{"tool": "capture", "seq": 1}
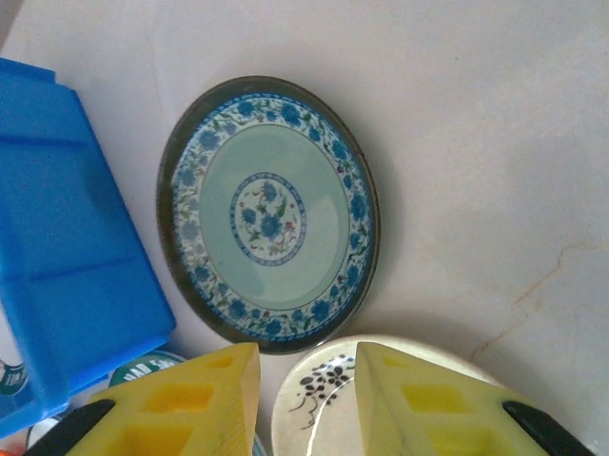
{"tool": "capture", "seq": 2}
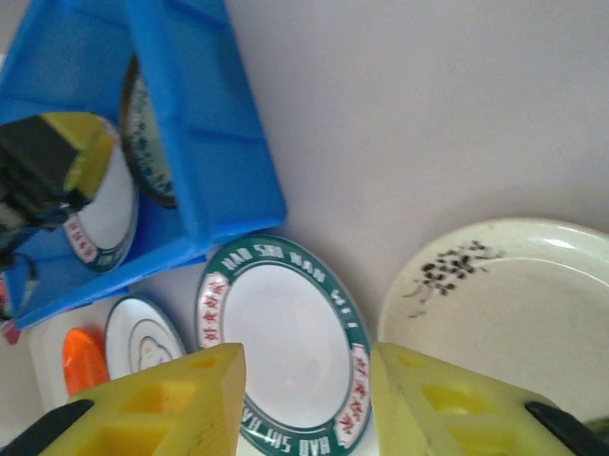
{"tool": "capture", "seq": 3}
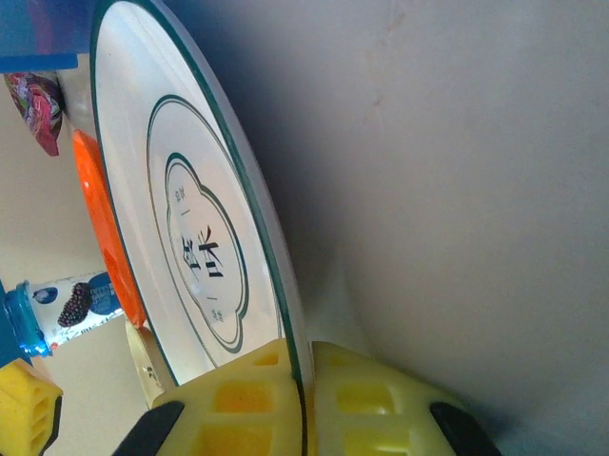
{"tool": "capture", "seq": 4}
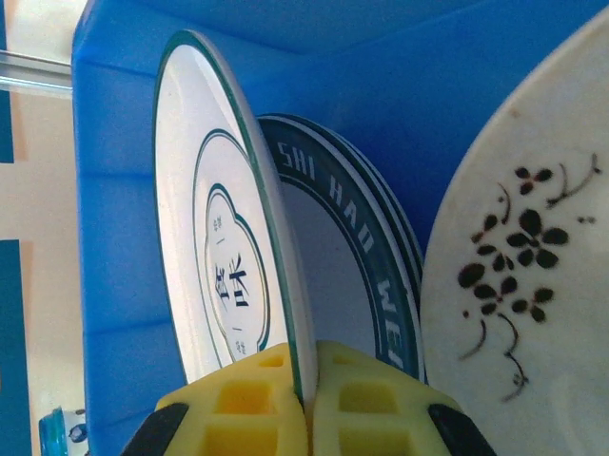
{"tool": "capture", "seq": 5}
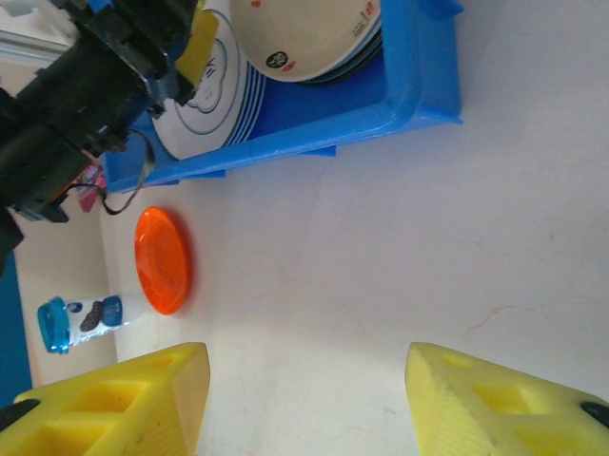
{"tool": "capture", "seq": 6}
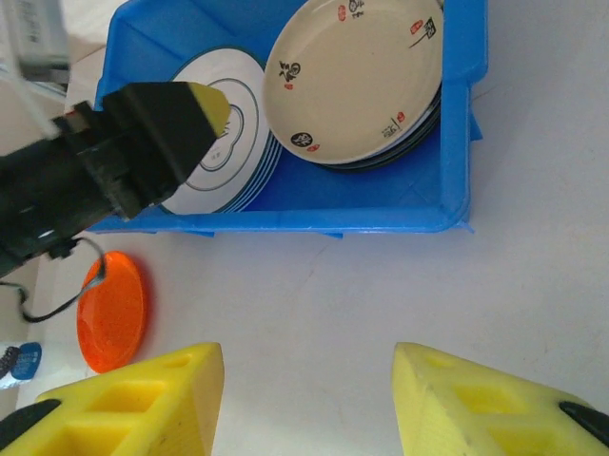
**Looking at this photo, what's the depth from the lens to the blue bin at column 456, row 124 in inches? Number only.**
7.1

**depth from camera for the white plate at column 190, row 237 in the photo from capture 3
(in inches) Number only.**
5.8

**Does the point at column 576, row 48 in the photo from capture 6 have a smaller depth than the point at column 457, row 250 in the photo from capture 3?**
Nope.

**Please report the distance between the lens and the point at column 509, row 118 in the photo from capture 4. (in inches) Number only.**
3.2

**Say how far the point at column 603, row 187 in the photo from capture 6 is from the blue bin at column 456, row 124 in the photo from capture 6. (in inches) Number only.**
4.5

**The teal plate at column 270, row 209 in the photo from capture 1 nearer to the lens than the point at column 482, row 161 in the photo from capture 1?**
Nope.

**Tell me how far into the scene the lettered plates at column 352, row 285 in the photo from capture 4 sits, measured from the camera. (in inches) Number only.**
5.2

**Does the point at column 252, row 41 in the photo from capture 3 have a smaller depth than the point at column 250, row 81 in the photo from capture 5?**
Yep.

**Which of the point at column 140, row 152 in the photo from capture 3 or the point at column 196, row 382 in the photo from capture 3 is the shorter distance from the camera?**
point at column 196, row 382 in the photo from capture 3

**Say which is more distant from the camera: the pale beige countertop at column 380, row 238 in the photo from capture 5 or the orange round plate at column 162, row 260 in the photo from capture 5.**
orange round plate

